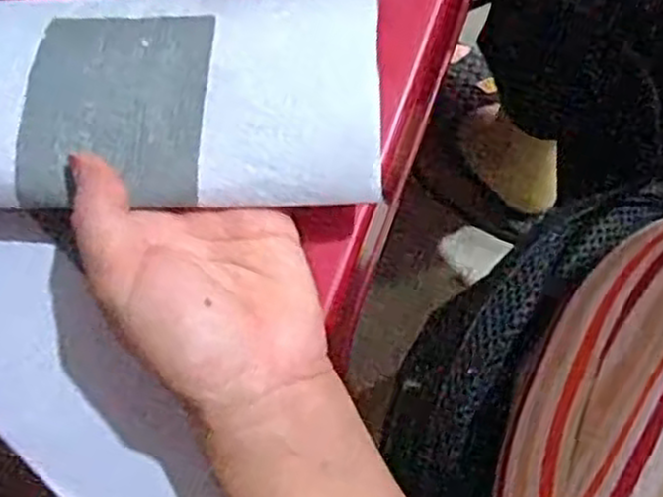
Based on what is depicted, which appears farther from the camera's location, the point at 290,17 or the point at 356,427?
the point at 290,17

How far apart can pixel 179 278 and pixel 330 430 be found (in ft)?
0.252

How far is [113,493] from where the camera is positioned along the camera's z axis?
309 millimetres

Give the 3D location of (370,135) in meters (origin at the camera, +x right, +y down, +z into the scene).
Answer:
(0.016, -0.045, 0.306)

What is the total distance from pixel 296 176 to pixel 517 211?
1.780 ft

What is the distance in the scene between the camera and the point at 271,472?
263mm

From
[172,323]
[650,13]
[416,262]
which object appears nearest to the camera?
[172,323]

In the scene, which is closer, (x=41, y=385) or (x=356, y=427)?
(x=356, y=427)

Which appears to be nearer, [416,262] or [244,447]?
[244,447]

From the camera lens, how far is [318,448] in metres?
0.272

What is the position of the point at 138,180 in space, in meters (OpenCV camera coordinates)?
(-0.075, -0.027, 0.303)

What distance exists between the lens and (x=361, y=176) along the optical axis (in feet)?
0.996

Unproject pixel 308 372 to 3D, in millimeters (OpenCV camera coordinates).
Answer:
(-8, 46, 281)

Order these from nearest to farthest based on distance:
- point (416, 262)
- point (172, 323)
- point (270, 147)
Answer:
point (172, 323) → point (270, 147) → point (416, 262)

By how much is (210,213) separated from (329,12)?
0.327 ft

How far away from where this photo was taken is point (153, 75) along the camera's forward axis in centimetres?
31.5

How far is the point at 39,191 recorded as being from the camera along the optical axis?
30.5 cm

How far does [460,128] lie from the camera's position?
792mm

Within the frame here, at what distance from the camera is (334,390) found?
0.936 feet

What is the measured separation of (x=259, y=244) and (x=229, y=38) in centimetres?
8.9

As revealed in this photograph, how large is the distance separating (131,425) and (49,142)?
11.9 centimetres

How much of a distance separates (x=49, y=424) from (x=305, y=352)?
0.374 feet

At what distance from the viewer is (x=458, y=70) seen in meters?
0.845
